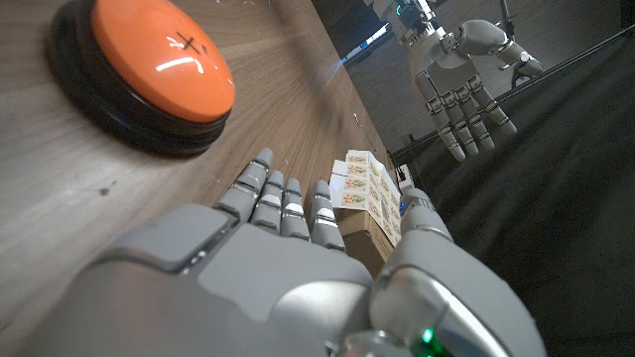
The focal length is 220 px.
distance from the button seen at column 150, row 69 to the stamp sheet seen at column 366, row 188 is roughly 17.4 centimetres
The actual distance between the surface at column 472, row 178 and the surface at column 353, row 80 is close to 138.2 centimetres.
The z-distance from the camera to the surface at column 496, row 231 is 58.2 centimetres.
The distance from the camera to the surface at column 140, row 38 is 10.3 centimetres.
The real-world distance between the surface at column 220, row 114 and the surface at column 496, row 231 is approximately 70.5 centimetres.
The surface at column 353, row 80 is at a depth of 183.8 centimetres.
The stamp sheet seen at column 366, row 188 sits 21.3 centimetres from the camera.
